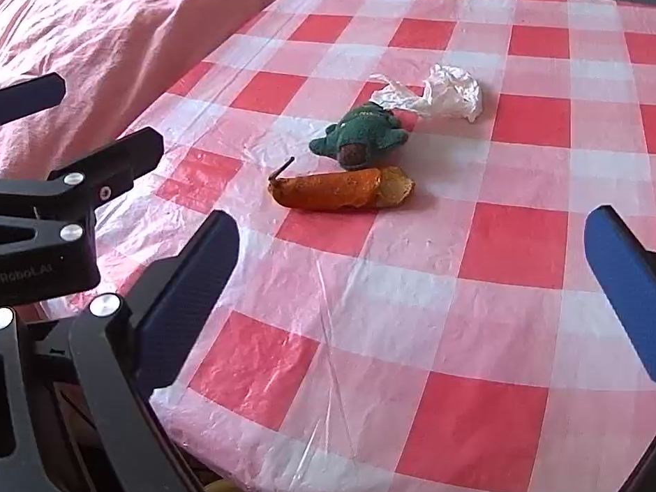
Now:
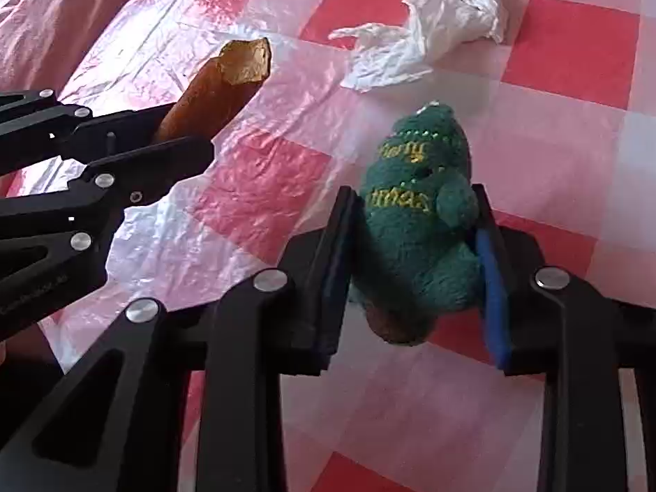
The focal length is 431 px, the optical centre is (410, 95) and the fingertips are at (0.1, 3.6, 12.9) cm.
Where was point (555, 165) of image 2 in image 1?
[533, 179]
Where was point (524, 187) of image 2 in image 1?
[518, 192]
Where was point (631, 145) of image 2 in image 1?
[576, 164]
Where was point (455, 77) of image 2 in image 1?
[460, 139]
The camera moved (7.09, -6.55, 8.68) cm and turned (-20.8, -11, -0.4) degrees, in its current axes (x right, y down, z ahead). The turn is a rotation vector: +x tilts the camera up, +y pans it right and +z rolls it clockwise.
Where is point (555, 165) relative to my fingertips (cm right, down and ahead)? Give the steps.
Same point in image 1: (533, 179)
Lens distortion: small
Without the rotation = (533, 179) rotated by (20.8, 11, 0.4) degrees = (629, 22)
Parallax in y = 22 - 165 = -143 px
Pixels from centre = 22 - 95 = -73 px
Depth = (focal length × move down - pixels from centre × move ahead) / parallax = (431 × (-6.55) - (-73) × 8.68) / (-143) = (-2823.05 - (-633.64)) / (-143) = -2189.41 / (-143) = 15.3 cm
Right of the camera ≈ 5.4 cm
Down from the camera ≈ 2.6 cm
From the fingertips = (right, down, depth) - fingertips = (5.4, 2.6, 15.3) - (0.1, 3.6, 12.9) = (5.3, -1.0, 2.4) cm
Is that point where the fingertips would close? no
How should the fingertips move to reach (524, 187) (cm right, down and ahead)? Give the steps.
Same point in image 1: (518, 192)
Lens distortion: small
Without the rotation = (518, 192) rotated by (20.8, 11, 0.4) degrees = (610, 35)
Parallax in y = 35 - 187 = -152 px
Pixels from centre = 35 - 95 = -60 px
Depth = (focal length × move down - pixels from centre × move ahead) / parallax = (431 × (-6.55) - (-60) × 8.68) / (-152) = (-2823.05 - (-520.8)) / (-152) = -2302.25 / (-152) = 15.1 cm
Right of the camera ≈ 4.2 cm
Down from the camera ≈ 3.3 cm
From the fingertips = (right, down, depth) - fingertips = (4.2, 3.3, 15.1) - (0.1, 3.6, 12.9) = (4.1, -0.3, 2.2) cm
Is that point where the fingertips would close? no
